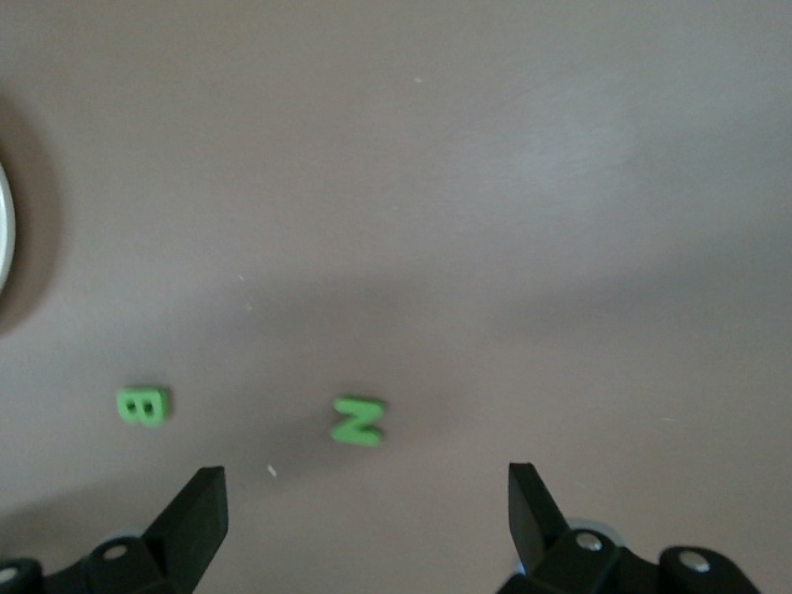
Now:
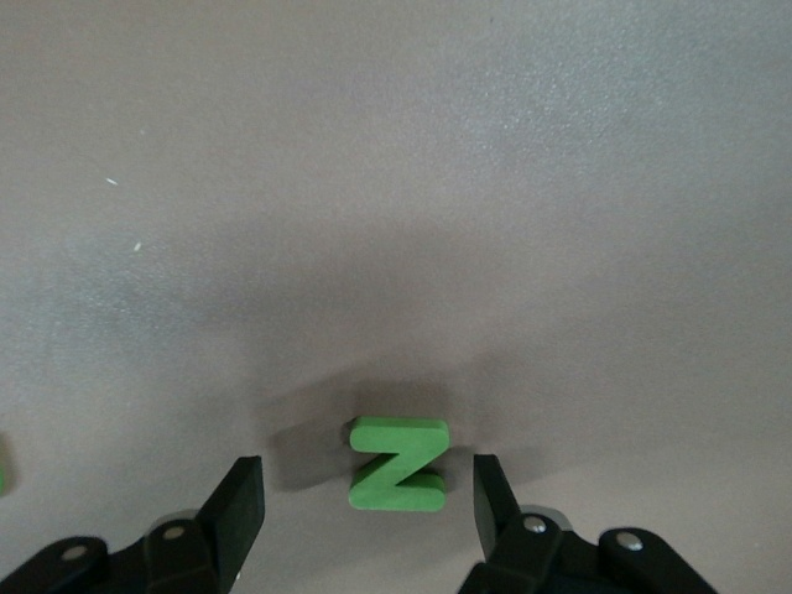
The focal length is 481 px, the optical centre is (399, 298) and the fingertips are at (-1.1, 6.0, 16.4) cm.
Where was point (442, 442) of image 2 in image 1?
[378, 412]
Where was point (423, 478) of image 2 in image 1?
[368, 429]
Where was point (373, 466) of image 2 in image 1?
[345, 419]
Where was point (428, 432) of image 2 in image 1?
[372, 406]
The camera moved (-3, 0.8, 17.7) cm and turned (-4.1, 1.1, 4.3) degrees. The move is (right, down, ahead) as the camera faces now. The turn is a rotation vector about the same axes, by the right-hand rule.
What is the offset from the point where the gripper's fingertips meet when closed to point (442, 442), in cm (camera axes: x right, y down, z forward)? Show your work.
Match in image 1: (378, 412)
Lens distortion: small
With the camera's turn undone = (378, 412) rotated by (4.1, -1.1, -4.3) degrees = (376, 378)
Disparity in x = 376 − 442 = -66 px
Pixels from centre = 376 − 399 = -23 px
Depth = (focal length × move right − pixels from centre × move ahead) ÷ disparity = (481 × (-3) − (-23) × 17.7) ÷ (-66) = (-1443 − (-407.1)) ÷ (-66) = -1035.9 ÷ (-66) = 15.7 cm
Right of the camera = (x − centre x) × depth ÷ focal length = (442 − 399) × 15.7 ÷ 481 = 1.4 cm
Down from the camera = (y − centre y) × depth ÷ focal length = (442 − 298) × 15.7 ÷ 481 = 4.7 cm
Offset = (right, down, depth) − fingertips = (1.4, 4.7, 15.7) − (-1.1, 6.0, 16.4) = (2.5, -1.3, -0.7) cm
Between the fingers? maybe
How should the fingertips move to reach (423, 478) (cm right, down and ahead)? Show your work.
Match in image 1: (368, 429)
Lens distortion: small
With the camera's turn undone = (368, 429) rotated by (4.1, -1.1, -4.3) degrees = (368, 395)
Disparity in y = 395 − 478 = -83 px
Pixels from centre = 395 − 298 = 97 px
Depth = (focal length × move down − pixels from centre × move ahead) ÷ disparity = (481 × 0.8 − 97 × 17.7) ÷ (-83) = (384.8 − 1716.9) ÷ (-83) = -1332.1 ÷ (-83) = 16.0 cm
Right of the camera = (x − centre x) × depth ÷ focal length = (423 − 399) × 16.0 ÷ 481 = 0.8 cm
Down from the camera = (y − centre y) × depth ÷ focal length = (478 − 298) × 16.0 ÷ 481 = 6.0 cm
Offset = (right, down, depth) − fingertips = (0.8, 6.0, 16.0) − (-1.1, 6.0, 16.4) = (1.9, 0.0, -0.4) cm
Between the fingers? yes
